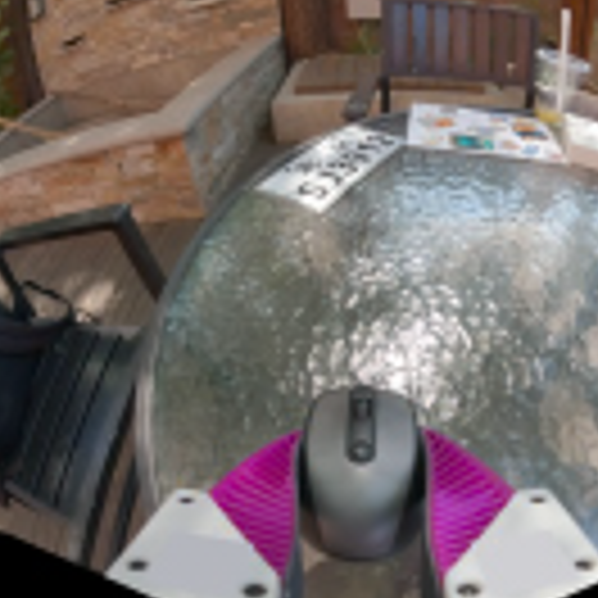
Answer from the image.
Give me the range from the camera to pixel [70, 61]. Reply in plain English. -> From the viewpoint of this photo, pixel [70, 61] is 110.6 in away.
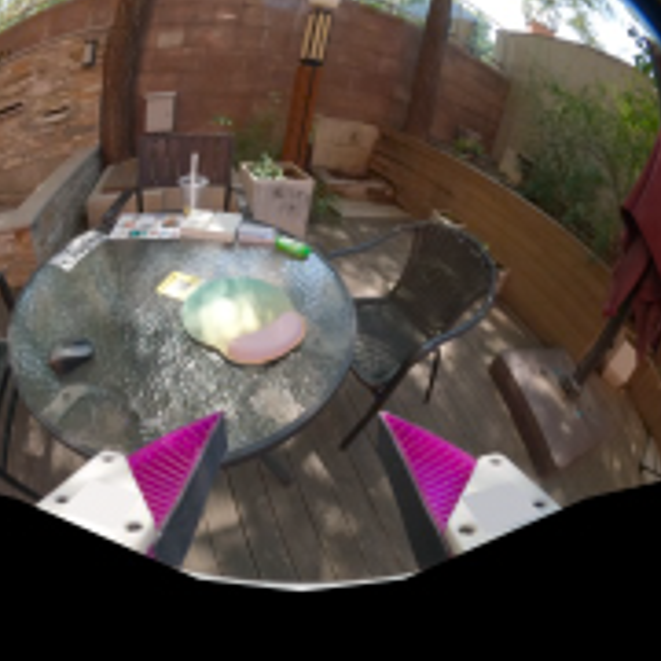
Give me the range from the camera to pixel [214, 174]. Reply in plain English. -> From the viewpoint of this photo, pixel [214, 174] is 52.8 in away.
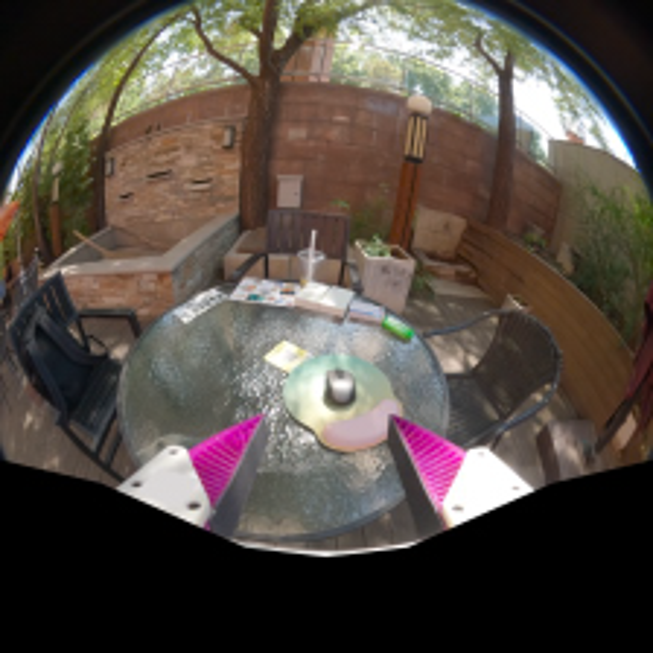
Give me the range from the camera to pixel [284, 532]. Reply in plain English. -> From the viewpoint of this photo, pixel [284, 532] is 10.6 in away.
